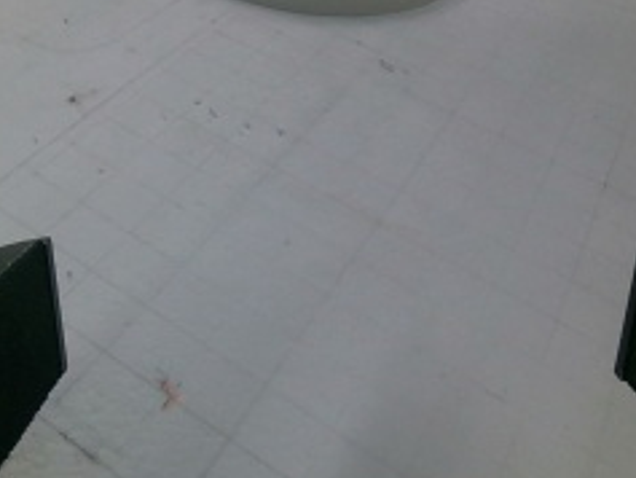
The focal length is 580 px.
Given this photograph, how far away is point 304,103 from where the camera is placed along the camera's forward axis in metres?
0.262

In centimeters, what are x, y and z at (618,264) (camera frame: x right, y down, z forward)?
(11.6, 1.0, 23.2)

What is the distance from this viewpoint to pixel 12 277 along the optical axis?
3.19 inches

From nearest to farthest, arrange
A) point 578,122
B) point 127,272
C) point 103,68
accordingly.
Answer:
point 127,272 < point 103,68 < point 578,122

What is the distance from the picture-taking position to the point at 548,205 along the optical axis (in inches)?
9.68

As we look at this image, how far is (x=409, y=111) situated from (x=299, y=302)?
0.383 feet

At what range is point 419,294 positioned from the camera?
0.209m

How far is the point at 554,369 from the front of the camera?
19.9cm

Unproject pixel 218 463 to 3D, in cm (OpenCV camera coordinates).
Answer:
(-2.8, 6.3, 16.3)

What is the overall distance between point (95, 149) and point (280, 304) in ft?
0.329

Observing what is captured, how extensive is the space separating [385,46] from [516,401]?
0.187 m

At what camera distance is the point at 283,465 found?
0.543 ft

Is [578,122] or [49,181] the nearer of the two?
[49,181]

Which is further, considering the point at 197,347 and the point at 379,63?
the point at 379,63

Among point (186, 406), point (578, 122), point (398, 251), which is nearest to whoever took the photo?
point (186, 406)

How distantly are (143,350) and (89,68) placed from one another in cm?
14.3

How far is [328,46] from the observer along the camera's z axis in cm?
29.1

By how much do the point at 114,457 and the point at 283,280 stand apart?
0.078 m

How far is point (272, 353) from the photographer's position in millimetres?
186

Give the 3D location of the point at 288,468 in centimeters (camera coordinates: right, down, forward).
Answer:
(-0.9, 6.5, 16.5)

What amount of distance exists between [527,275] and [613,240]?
4.6 centimetres

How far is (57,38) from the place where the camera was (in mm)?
265

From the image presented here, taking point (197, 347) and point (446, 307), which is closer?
point (197, 347)
